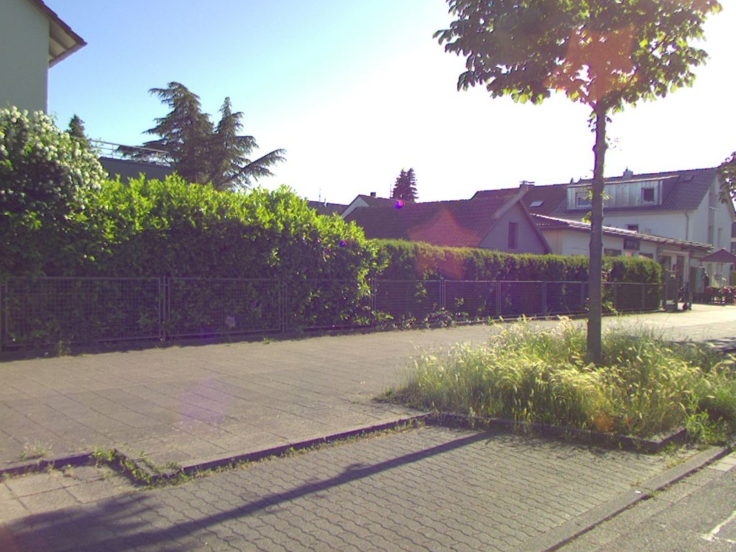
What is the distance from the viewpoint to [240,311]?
10885 mm

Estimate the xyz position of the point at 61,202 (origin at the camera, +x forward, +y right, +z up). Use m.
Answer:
(8.53, -4.31, 1.00)

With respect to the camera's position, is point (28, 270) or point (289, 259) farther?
point (289, 259)

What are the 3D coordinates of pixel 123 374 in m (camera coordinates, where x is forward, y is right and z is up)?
(7.13, -2.83, -1.11)

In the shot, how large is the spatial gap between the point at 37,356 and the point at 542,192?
197 ft

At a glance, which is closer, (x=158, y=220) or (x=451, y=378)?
(x=451, y=378)

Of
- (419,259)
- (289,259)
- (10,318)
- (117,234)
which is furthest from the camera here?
(419,259)

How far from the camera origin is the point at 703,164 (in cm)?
5618

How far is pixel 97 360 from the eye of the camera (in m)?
7.91

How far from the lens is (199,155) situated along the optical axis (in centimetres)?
5166

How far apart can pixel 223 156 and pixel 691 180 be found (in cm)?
3713

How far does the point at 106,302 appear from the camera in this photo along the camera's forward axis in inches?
364

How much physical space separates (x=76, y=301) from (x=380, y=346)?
16.2 ft

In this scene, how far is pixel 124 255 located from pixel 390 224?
69.3 feet

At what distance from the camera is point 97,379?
6785mm

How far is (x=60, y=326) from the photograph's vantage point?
8.45m

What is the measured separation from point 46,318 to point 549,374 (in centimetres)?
651

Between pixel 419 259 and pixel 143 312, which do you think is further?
pixel 419 259

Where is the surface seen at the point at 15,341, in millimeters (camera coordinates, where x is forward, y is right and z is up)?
(7925, -4655, -844)

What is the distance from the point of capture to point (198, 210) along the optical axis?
10.3 metres

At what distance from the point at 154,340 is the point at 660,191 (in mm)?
51639

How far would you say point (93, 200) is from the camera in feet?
29.4

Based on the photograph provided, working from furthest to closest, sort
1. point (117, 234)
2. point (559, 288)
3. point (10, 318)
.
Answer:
1. point (559, 288)
2. point (117, 234)
3. point (10, 318)
